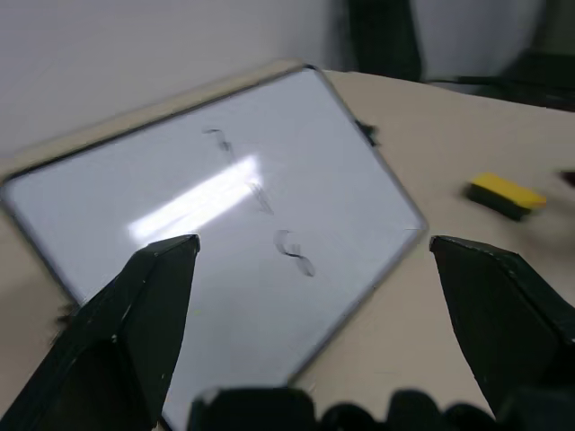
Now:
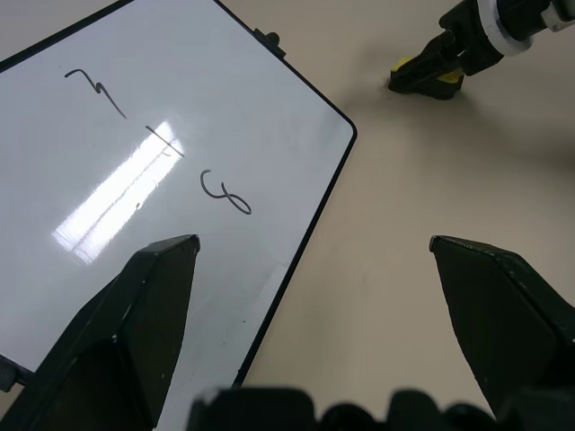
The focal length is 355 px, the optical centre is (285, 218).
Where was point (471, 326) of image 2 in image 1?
on the gripper
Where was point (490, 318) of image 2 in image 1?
on the gripper
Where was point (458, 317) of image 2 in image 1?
on the gripper
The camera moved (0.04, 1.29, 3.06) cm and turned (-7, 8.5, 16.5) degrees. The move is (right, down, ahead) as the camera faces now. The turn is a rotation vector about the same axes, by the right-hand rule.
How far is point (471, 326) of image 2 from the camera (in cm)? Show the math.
Same point in image 1: it moves with the camera, so can't triangulate
Depth by eye ≈ 8.2 cm
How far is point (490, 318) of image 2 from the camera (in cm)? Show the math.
Same point in image 1: it moves with the camera, so can't triangulate
Depth by eye ≈ 7.4 cm
